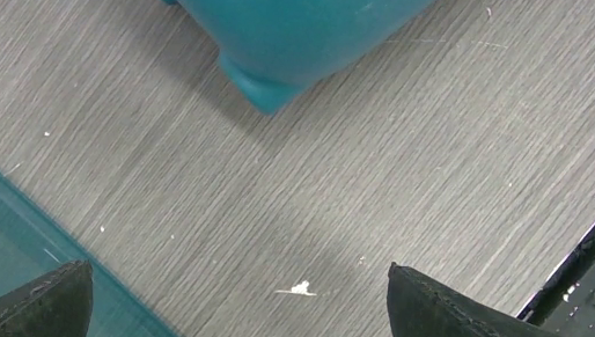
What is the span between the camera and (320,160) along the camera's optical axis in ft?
0.971

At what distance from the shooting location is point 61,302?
0.116 metres

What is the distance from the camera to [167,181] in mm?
300

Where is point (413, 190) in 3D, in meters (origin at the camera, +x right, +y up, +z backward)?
(0.065, -0.013, -0.290)

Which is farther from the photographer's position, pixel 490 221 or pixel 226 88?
pixel 226 88

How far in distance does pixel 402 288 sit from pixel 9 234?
0.882ft

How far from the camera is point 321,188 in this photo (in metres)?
0.294

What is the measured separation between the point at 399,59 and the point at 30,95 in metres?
0.232

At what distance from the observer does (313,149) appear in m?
0.297

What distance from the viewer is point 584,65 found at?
0.970ft

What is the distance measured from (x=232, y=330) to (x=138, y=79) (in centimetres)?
16.5

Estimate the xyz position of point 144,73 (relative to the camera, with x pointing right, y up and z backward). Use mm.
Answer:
(-96, 59, -311)

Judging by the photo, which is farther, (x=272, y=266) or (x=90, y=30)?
(x=90, y=30)

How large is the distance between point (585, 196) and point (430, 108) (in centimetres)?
9.5

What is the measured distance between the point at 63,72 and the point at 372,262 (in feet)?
0.744

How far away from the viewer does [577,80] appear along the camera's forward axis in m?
0.295

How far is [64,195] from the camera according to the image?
0.991 ft

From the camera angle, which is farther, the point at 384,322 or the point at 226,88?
the point at 226,88

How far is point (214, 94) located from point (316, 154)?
72mm

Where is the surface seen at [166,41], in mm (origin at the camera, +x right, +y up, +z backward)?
(-83, 79, -313)

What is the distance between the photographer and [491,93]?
296mm
